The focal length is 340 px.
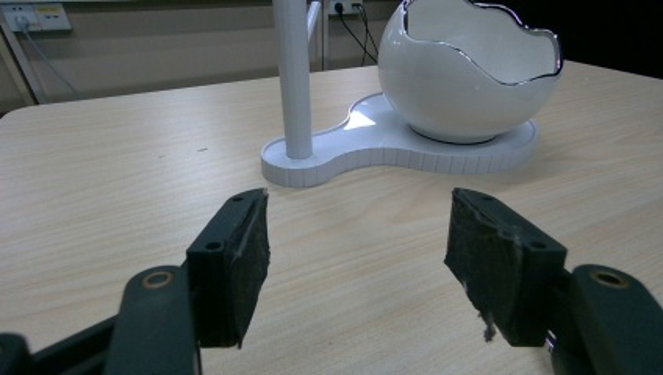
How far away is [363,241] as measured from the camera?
0.19 m

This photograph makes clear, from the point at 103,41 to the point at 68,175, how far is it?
131.6 cm

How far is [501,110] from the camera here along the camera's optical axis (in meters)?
0.22

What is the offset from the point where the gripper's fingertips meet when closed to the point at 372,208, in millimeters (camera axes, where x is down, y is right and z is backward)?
(6, 17, -103)

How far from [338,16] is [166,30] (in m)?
0.75

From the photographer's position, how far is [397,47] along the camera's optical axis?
23.6cm

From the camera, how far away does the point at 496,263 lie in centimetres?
7.7

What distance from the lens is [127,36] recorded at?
4.197 ft

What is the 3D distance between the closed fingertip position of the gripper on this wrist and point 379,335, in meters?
0.06

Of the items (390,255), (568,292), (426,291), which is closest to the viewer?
(568,292)

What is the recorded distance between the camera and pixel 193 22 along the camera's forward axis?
4.403 ft

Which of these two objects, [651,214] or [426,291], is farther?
[651,214]

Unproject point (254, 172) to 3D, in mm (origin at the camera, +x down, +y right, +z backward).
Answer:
(-11, -58, -255)

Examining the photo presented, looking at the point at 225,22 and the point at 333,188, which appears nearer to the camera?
the point at 333,188

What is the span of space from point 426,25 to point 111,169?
10.84 inches

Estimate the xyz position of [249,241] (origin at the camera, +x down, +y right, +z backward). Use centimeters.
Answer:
(1.3, -1.9, -8.0)

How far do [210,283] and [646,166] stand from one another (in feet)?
1.11

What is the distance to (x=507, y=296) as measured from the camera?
0.07 metres

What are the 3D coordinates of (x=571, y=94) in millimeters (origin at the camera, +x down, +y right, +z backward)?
(-115, 296, -415)

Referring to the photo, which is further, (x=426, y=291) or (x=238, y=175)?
(x=238, y=175)

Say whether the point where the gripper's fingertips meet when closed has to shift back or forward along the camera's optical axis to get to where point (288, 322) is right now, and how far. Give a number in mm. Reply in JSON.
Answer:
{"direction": "forward", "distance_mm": 32}

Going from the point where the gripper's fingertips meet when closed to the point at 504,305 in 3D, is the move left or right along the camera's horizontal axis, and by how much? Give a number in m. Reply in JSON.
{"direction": "right", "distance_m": 0.029}

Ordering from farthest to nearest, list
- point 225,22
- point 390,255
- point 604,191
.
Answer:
point 225,22 → point 604,191 → point 390,255

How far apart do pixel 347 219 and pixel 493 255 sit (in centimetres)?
13.2

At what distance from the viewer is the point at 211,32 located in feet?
4.55

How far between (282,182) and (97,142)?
0.19m

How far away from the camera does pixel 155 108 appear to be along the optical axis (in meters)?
0.38
